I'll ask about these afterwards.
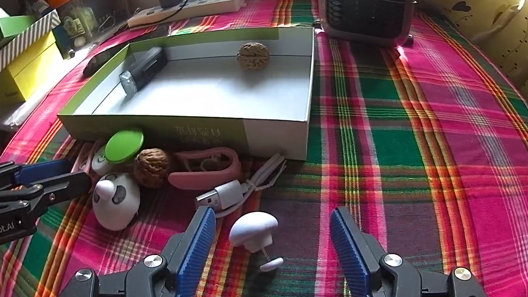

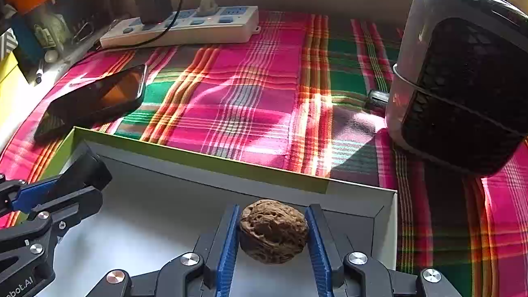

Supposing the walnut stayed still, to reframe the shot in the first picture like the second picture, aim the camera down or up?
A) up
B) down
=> A
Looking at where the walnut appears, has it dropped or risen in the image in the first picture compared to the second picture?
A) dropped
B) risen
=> B
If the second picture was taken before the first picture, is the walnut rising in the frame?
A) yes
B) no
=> A
